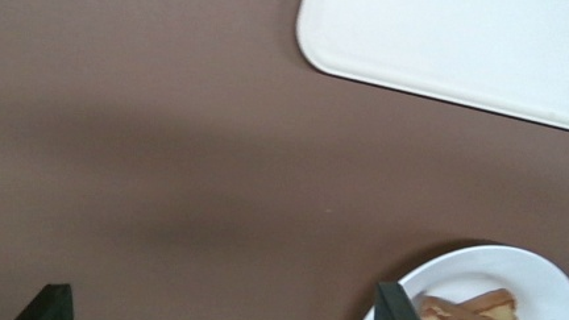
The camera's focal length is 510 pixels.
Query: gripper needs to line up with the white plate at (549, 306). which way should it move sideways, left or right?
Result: right
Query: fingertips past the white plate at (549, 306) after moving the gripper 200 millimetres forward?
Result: no
